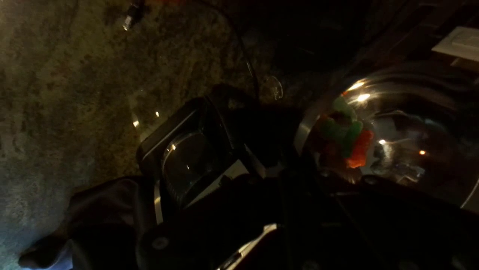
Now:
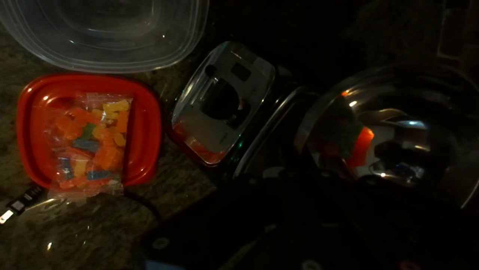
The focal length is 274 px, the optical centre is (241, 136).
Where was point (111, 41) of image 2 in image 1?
out of view
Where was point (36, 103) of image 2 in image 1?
out of view
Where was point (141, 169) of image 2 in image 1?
out of view
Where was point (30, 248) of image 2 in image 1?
[149, 63]
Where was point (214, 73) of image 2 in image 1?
out of view
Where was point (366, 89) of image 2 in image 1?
moved
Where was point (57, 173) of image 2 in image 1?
out of view
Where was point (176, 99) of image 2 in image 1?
out of view
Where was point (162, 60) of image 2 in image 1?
out of view
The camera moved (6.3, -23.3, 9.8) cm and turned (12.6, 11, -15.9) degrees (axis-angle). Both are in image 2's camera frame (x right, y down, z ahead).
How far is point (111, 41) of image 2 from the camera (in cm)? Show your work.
Match in image 1: out of view, so can't triangulate
Depth by eye: about 30.1 cm
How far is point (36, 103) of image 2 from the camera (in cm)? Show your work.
Match in image 1: out of view, so can't triangulate
Depth by eye: about 30.7 cm
